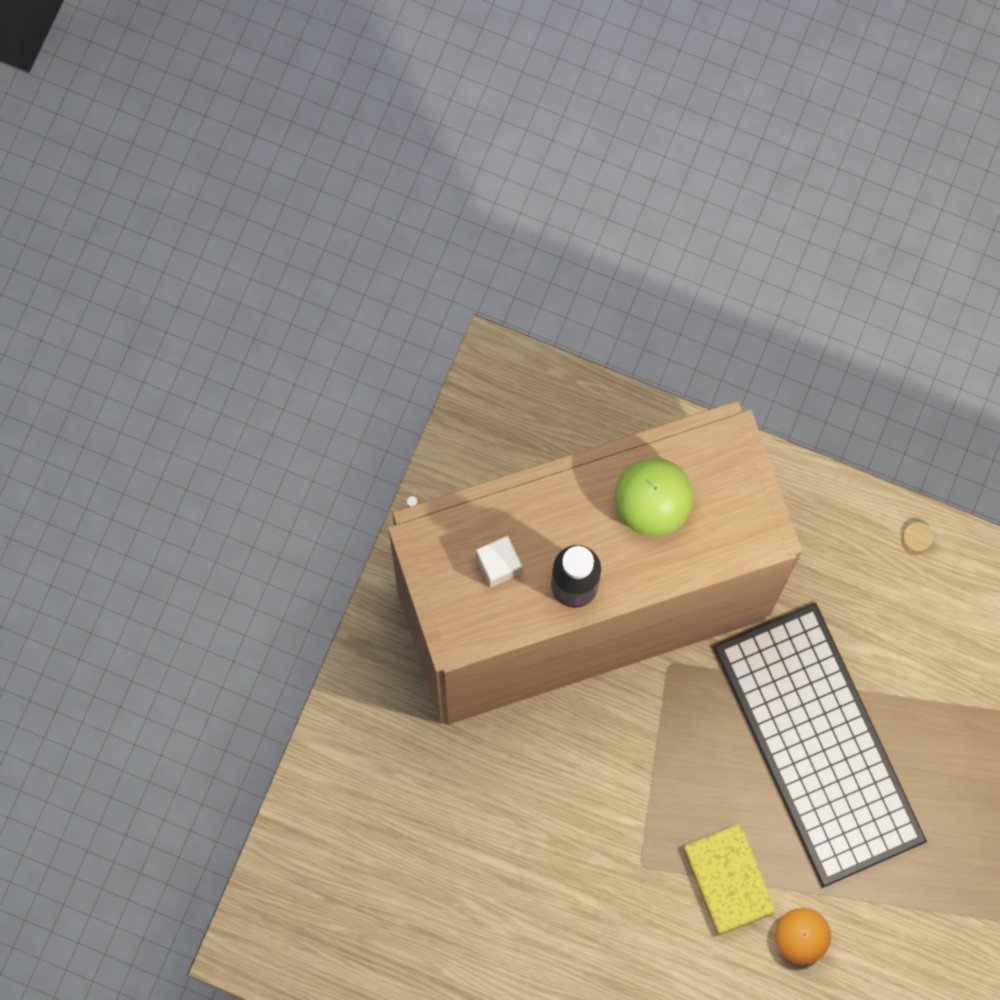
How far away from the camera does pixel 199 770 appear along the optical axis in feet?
14.16

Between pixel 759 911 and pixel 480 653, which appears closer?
pixel 480 653

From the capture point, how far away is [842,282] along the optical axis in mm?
4473

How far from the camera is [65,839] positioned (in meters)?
4.29

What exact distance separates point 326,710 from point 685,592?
542 millimetres

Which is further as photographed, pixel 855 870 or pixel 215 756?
pixel 215 756

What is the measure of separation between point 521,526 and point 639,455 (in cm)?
14.5

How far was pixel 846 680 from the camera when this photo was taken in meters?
3.58

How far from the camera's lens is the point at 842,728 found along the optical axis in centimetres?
356.4

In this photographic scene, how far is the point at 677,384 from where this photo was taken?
14.563ft

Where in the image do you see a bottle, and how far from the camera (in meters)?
[575, 576], 3.120 meters

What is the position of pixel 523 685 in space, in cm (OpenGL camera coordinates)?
(2.6, -20.7, -348.2)

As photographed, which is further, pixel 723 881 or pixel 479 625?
pixel 723 881

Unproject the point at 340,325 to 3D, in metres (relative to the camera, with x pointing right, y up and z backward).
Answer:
(-0.227, 0.249, -4.455)

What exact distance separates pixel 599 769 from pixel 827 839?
270 mm

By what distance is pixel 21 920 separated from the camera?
4.27 meters

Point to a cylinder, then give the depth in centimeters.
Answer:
[917,538], 360.5 centimeters

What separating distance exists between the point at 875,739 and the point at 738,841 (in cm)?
19.8

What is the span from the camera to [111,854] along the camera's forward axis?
429.1 centimetres
